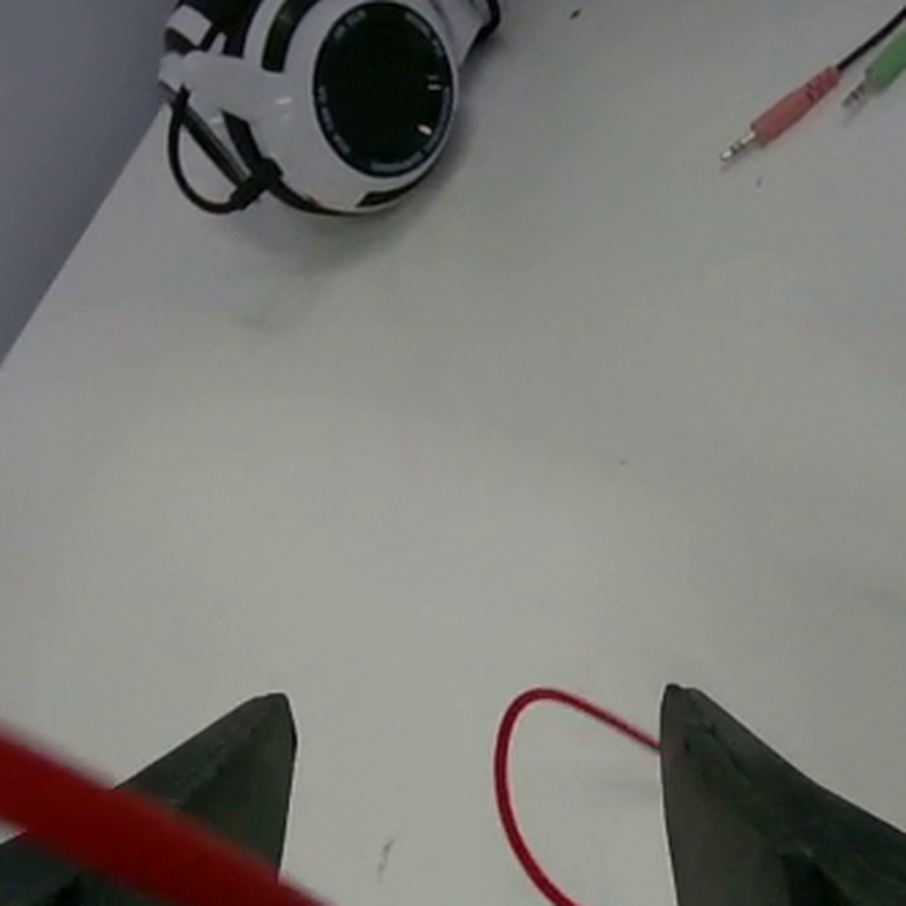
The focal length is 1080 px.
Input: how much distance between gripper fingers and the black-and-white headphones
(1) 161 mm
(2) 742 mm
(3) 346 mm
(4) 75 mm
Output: 3
